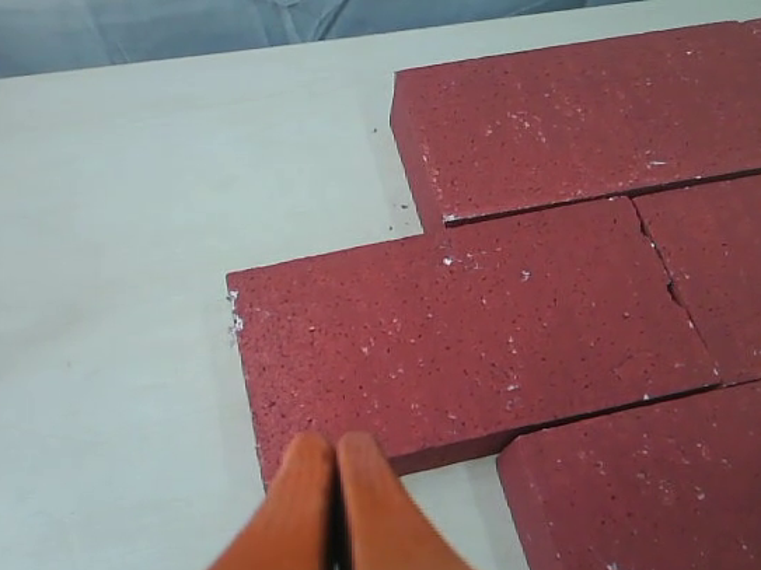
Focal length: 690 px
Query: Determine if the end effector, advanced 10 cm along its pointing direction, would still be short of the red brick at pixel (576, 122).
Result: Yes
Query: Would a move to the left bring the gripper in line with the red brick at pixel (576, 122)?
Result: No
